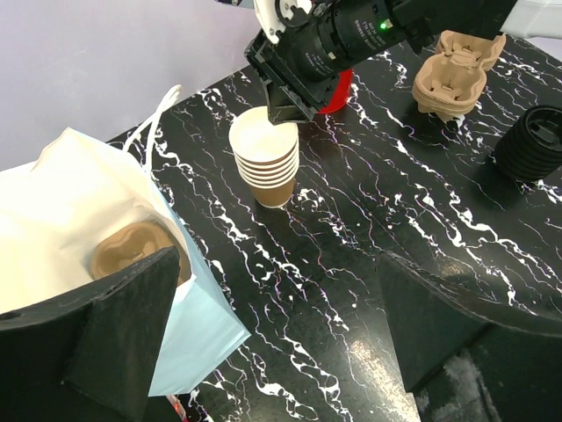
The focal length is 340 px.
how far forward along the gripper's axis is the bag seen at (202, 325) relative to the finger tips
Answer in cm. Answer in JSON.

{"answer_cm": 4.1}

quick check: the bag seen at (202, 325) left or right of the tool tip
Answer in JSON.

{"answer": "left"}

